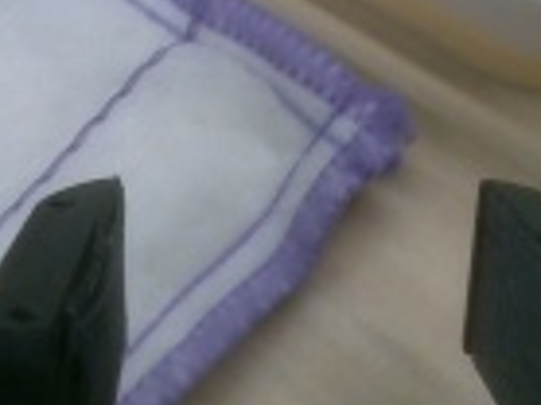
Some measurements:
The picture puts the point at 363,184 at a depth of 14.9 cm.
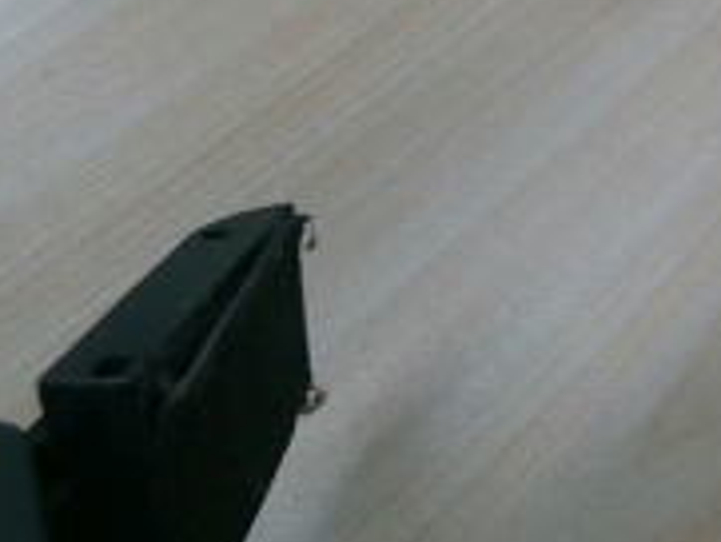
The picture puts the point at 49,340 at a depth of 13.9 cm.
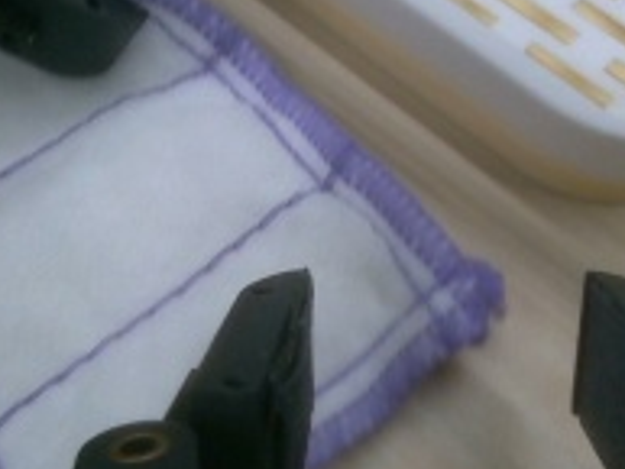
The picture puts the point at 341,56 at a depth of 17.3 cm.
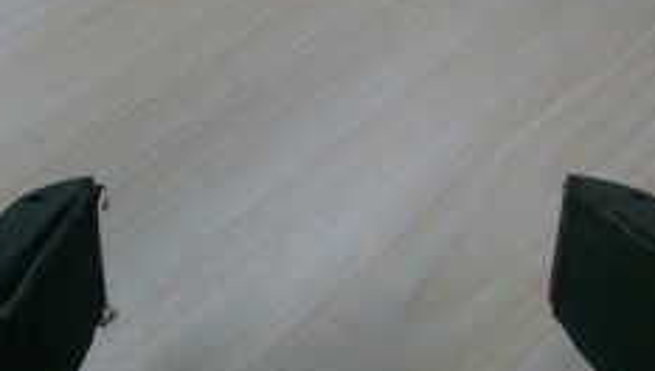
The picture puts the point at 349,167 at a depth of 15.2 cm.
